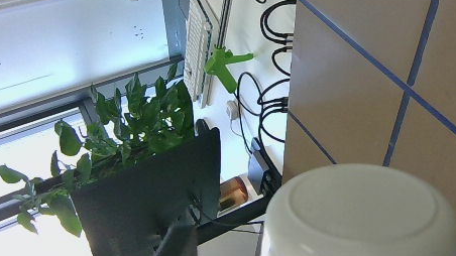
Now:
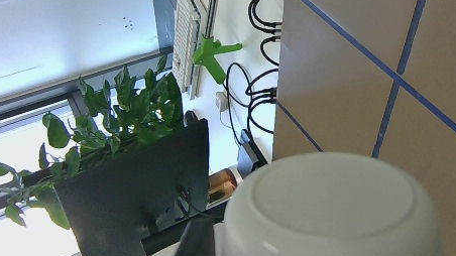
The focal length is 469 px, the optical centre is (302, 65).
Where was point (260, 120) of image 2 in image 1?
[271, 129]
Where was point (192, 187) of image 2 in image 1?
[203, 196]
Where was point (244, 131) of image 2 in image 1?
[255, 139]
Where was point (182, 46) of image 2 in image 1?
[193, 56]
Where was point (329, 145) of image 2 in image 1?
[340, 154]
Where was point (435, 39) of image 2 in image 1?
[444, 52]
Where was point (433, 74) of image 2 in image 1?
[443, 85]
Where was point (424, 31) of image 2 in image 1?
[433, 44]
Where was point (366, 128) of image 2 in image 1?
[377, 138]
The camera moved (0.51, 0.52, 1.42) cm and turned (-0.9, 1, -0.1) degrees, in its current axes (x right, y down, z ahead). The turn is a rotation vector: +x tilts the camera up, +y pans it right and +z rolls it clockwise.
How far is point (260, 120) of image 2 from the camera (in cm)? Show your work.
Match in image 1: (271, 129)
Lens distortion: small
Without the rotation = (271, 129) rotated by (0.9, -1, 0.1) degrees = (263, 122)
Parallax in x = 263 - 260 = 3 px, too small to triangulate
Depth by eye ≈ 102.8 cm
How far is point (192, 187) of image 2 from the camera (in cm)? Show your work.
Match in image 1: (203, 196)
Lens distortion: small
Without the rotation = (203, 196) rotated by (0.9, -1, 0.1) degrees = (195, 188)
Parallax in x = 195 - 192 = 3 px, too small to triangulate
Depth by eye ≈ 112.0 cm
